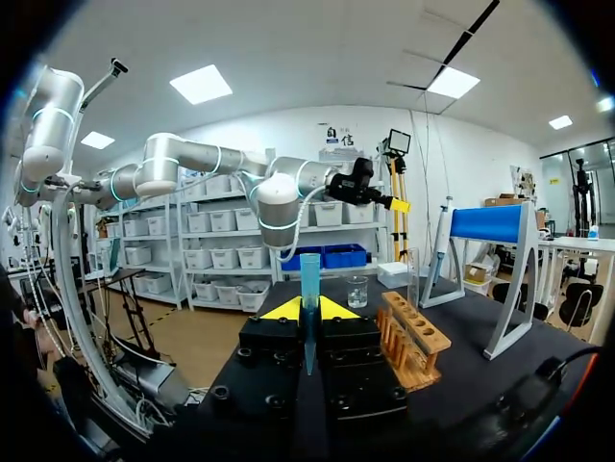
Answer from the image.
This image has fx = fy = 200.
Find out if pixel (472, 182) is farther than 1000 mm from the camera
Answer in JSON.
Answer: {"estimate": true}
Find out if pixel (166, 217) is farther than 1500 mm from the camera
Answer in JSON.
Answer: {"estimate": true}
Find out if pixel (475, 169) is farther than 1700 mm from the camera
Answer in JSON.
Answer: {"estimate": true}
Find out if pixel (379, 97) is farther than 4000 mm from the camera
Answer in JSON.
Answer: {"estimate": false}
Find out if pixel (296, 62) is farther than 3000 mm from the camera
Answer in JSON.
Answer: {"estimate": false}
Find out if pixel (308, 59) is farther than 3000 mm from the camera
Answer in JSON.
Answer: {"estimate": false}
